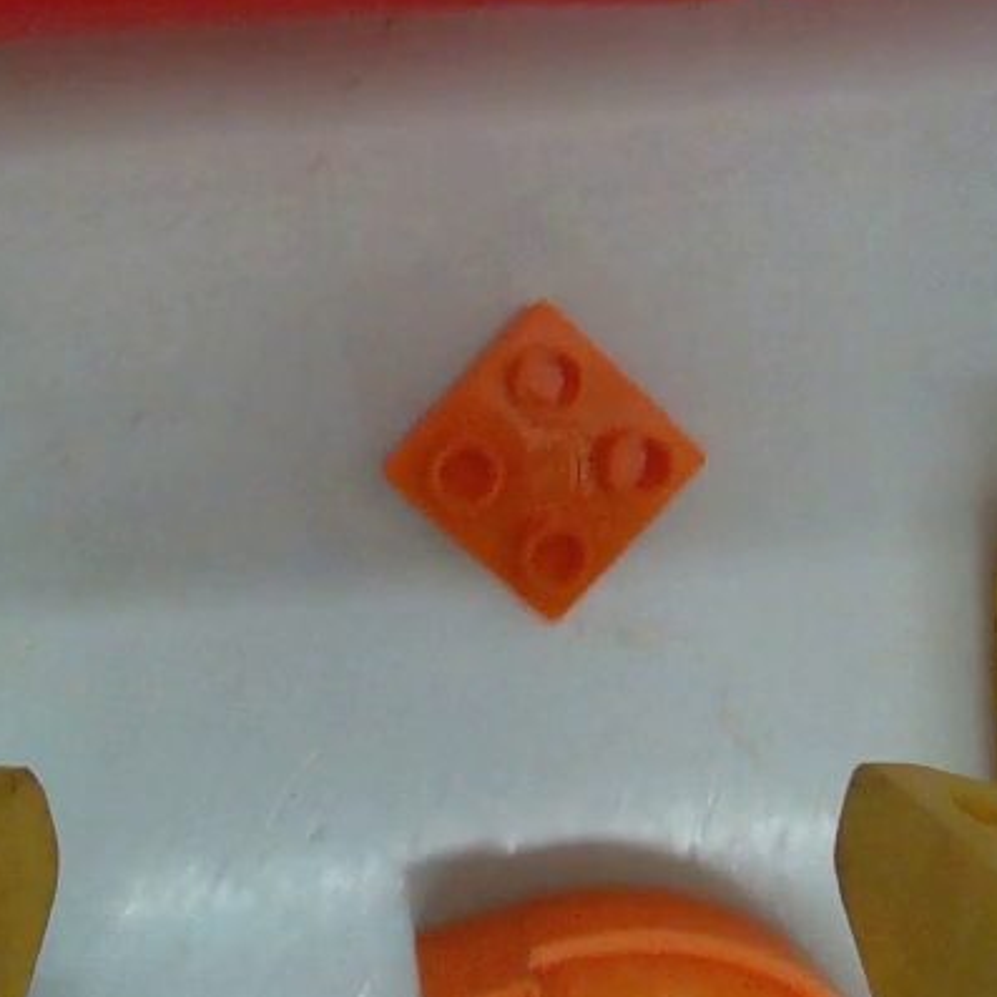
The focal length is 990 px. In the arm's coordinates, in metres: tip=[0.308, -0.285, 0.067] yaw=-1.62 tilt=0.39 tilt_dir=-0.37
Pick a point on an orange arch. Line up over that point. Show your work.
Orange arch: at (626, 975)
Where the gripper would land: (400, 670)
Gap right in the picture: about 0.030 m
Gap up in the picture: about -0.042 m
Picture right, in the arm's axes = (cos(yaw), sin(yaw)) = (cos(-1.62), sin(-1.62)) = (-0.049, -0.999)
Picture up, in the arm's axes = (-sin(yaw), cos(yaw)) = (0.999, -0.049)
Move = gap right * picture right + gap up * picture up = 0.030 * (-0.049, -0.999) + (-0.042) * (0.999, -0.049) = (-0.043, -0.028) m
Goal = tip + move = (0.308, -0.285) + (-0.043, -0.028) = (0.265, -0.313) m
Distance to move = sqrt((-0.043)^2 + (-0.028)^2) = 0.051 m
Lined up to begin with (within 0.02 m)? 0.051 >= 0.02, so no
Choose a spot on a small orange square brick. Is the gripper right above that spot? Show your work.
Small orange square brick: at (546, 455)
Where the gripper would land: (400, 670)
Gap right in the picture: about 0.019 m
Gap up in the picture: about 0.031 m
Picture right, in the arm's axes = (cos(yaw), sin(yaw)) = (cos(-1.62), sin(-1.62)) = (-0.049, -0.999)
Picture up, in the arm's axes = (-sin(yaw), cos(yaw)) = (0.999, -0.049)
Move = gap right * picture right + gap up * picture up = 0.019 * (-0.049, -0.999) + 0.031 * (0.999, -0.049) = (0.030, -0.020) m
Goal = tip + move = (0.308, -0.285) + (0.030, -0.020) = (0.338, -0.305) m
Distance to move = sqrt(0.030^2 + (-0.020)^2) = 0.036 m
Lined up (within 0.02 m)? 0.036 >= 0.02, so no
